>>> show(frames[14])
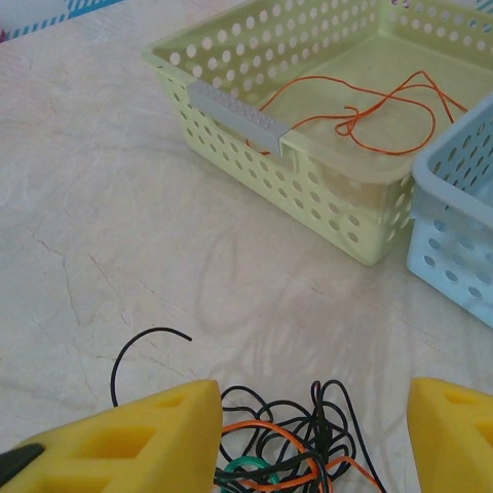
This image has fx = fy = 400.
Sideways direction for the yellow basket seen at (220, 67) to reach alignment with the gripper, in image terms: right.
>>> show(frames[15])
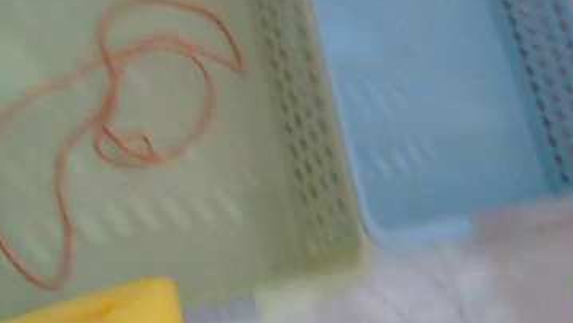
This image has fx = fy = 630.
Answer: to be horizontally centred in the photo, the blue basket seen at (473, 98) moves left.
